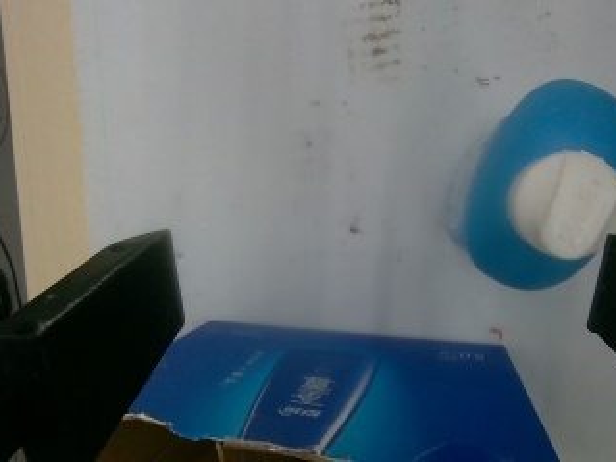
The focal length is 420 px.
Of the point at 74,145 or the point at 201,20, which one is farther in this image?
the point at 74,145

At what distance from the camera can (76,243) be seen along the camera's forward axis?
1.341ft

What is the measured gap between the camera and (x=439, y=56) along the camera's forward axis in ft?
0.978

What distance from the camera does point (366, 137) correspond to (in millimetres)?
319

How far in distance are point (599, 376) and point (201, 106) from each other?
37.6cm

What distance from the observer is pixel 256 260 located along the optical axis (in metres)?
0.355

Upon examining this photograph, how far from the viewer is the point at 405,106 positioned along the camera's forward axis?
0.309 metres

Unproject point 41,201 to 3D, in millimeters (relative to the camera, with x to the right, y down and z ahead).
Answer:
(-252, -28, 417)

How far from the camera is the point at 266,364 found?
275 millimetres

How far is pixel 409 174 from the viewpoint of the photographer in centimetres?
31.4

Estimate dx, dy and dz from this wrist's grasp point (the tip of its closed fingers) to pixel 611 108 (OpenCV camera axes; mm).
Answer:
(90, -52, 29)

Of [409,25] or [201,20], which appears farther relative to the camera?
[201,20]

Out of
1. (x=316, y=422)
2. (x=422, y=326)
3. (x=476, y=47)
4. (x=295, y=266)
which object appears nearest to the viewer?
(x=316, y=422)

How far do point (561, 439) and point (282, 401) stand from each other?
0.763 feet

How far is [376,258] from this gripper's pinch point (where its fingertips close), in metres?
0.219

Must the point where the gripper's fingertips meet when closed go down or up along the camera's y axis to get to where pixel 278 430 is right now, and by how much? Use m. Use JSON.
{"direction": "down", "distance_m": 0.088}

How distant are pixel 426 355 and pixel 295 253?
129 mm

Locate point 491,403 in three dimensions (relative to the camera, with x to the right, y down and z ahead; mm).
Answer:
(103, 96, 225)

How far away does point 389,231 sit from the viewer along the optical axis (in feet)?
1.058

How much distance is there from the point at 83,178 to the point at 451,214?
32.4 cm

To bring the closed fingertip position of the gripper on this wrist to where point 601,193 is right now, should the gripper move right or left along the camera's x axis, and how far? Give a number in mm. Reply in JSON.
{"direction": "right", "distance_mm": 65}

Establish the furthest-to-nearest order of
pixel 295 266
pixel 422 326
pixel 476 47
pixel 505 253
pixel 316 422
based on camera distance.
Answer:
pixel 295 266, pixel 422 326, pixel 476 47, pixel 316 422, pixel 505 253

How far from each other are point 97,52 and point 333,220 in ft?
0.827

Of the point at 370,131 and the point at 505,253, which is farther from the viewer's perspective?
the point at 370,131

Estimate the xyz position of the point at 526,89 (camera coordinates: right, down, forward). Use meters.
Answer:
(0.156, -0.101, 0.285)

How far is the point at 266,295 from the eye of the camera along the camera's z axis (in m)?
0.356

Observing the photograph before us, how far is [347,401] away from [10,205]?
1379 mm
